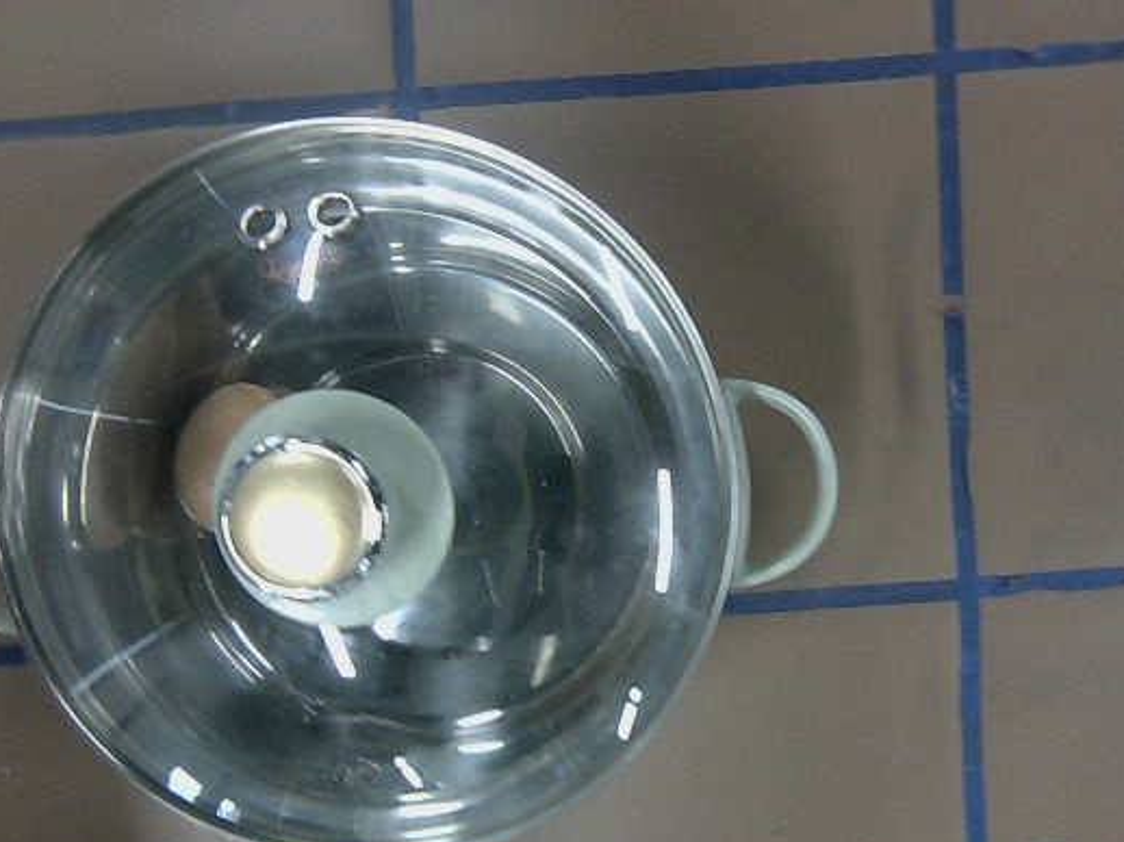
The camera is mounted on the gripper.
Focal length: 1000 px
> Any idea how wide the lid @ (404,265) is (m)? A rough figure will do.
Somewhere near 0.24 m.
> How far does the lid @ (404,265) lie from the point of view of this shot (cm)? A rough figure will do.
Around 39 cm.
